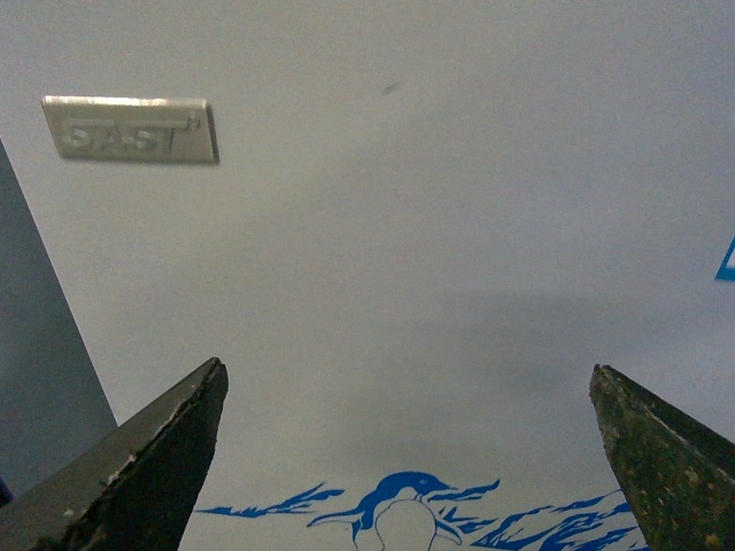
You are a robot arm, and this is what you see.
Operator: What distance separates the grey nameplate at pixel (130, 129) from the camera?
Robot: I'd estimate 18.7 cm.
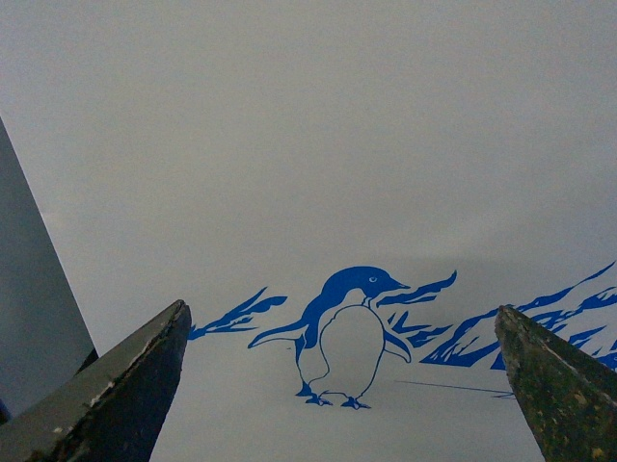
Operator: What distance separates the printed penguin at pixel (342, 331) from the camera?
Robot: I'd estimate 24.0 cm.
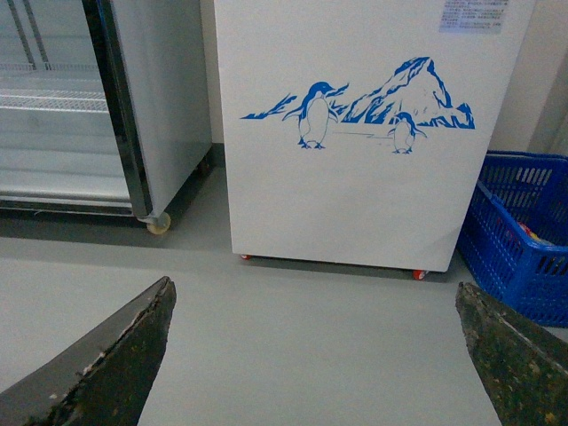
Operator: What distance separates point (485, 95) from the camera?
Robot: I'd estimate 59.7 cm.
